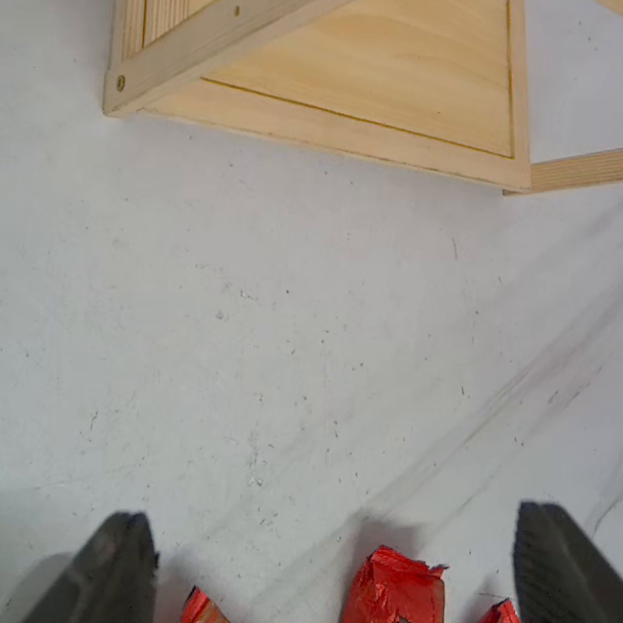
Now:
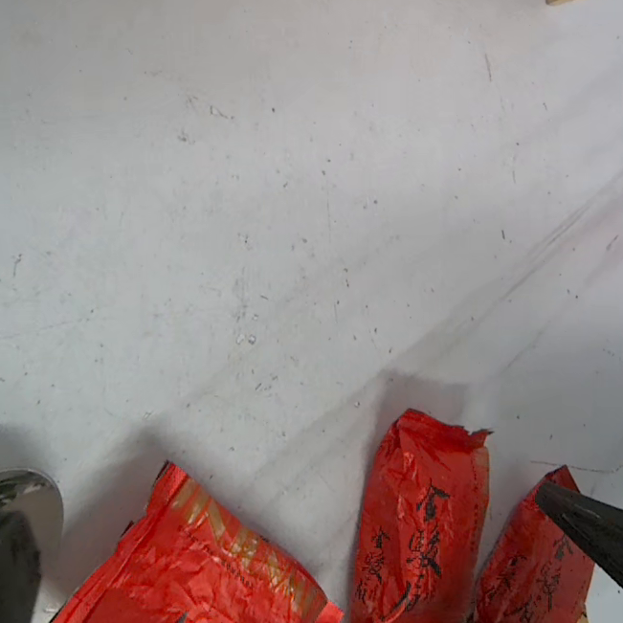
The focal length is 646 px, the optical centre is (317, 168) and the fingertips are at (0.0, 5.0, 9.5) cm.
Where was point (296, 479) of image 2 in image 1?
[287, 604]
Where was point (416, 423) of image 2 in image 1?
[387, 558]
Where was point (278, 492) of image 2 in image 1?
[272, 615]
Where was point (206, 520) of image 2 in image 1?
out of view
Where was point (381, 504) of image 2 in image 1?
out of view
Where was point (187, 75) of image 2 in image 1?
[226, 266]
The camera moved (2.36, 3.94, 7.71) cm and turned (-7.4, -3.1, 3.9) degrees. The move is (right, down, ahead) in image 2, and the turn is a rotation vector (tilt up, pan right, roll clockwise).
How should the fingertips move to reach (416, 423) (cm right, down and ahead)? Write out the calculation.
Same point in image 1: (387, 558)
Lens distortion: small, but non-square pixels can throw off triangulation
Depth ≈ 28.1 cm
Right of the camera ≈ 4.3 cm
Down from the camera ≈ 10.4 cm
From the fingertips = (right, down, depth) - fingertips = (4.3, 10.4, 28.1) - (0.0, 5.0, 9.5) = (4.3, 5.4, 18.6) cm
Would closing now pinch that exact spot? no
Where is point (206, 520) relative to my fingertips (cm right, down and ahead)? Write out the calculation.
Same point in image 1: out of view, so can't triangulate
Depth ≈ 22.0 cm
Right of the camera ≈ -3.8 cm
Down from the camera ≈ 11.2 cm
From the fingertips = (right, down, depth) - fingertips = (-3.8, 11.2, 22.0) - (0.0, 5.0, 9.5) = (-3.8, 6.2, 12.5) cm
Would closing now pinch that exact spot? no
